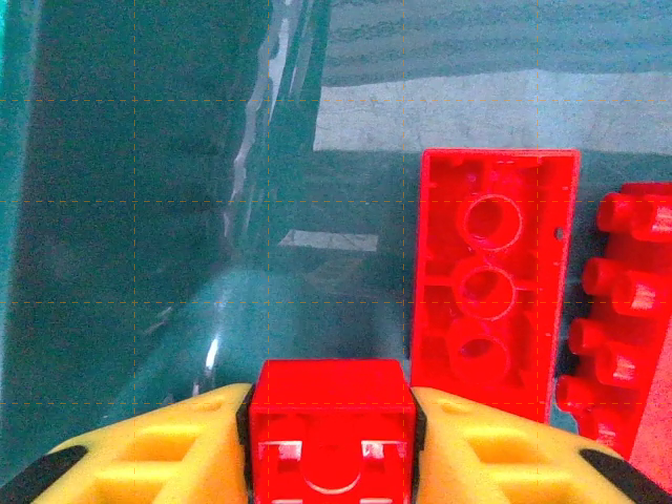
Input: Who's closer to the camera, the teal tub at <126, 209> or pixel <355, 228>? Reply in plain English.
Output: The teal tub at <126, 209>, it seems.
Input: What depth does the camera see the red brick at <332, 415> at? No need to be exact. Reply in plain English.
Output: It's roughly 8 cm from the lens.
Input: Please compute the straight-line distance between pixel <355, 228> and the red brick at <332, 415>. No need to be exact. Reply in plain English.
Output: I get 6 cm.
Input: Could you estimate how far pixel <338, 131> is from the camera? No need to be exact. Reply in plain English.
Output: The depth is 12 cm.
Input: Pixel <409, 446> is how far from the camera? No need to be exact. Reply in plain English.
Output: 8 cm.
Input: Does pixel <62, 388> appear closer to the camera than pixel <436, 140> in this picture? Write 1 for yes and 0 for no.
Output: 1
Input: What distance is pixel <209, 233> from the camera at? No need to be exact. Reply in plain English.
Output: About 12 cm from the camera.
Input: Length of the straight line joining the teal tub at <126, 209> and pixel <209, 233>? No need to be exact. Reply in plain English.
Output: About 3 cm apart.
